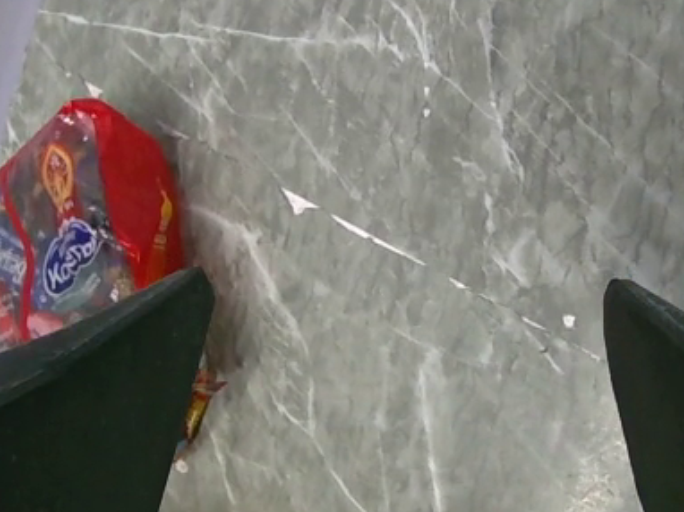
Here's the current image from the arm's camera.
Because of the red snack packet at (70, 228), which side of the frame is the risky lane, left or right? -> left
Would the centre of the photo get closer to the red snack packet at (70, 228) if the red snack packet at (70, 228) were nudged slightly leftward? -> no
